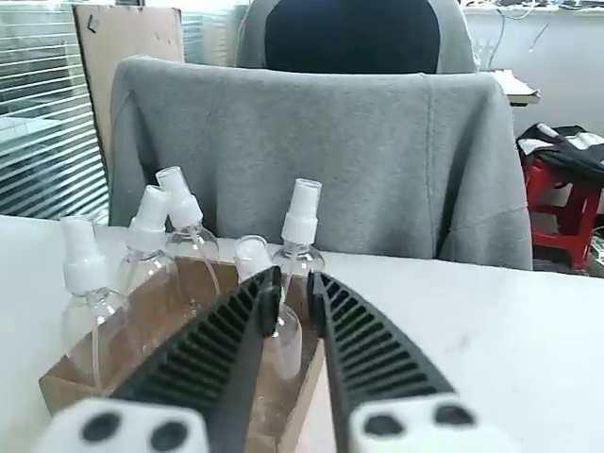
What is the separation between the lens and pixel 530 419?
12.25 inches

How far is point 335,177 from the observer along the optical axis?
0.449 metres

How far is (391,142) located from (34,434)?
38.0cm

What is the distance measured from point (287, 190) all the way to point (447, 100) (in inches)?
7.40

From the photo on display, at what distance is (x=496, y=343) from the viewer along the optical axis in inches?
15.11

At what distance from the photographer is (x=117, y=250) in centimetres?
51.4

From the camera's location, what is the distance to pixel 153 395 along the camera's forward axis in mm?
84

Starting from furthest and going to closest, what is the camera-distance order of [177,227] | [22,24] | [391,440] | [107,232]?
[22,24] → [107,232] → [177,227] → [391,440]

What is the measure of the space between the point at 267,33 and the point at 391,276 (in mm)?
465

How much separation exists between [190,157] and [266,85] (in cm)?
12.5

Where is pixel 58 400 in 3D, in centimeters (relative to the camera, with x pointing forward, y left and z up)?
(25.9, 15.3, -10.6)

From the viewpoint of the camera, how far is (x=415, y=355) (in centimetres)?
9.4

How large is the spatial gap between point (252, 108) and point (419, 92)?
6.66 inches

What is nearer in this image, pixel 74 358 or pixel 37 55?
pixel 74 358

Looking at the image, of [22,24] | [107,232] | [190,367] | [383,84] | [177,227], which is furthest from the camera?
[22,24]

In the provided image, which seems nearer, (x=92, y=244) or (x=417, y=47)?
(x=92, y=244)

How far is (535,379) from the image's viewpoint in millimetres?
346

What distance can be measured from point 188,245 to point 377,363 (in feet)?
0.834

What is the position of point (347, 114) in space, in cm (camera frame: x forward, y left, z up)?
(42.6, -3.7, 11.2)

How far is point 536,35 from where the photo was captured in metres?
1.553

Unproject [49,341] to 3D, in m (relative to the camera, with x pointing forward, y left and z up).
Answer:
(0.375, 0.230, -0.100)

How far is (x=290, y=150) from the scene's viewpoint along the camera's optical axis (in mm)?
451

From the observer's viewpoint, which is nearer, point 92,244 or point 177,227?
point 92,244
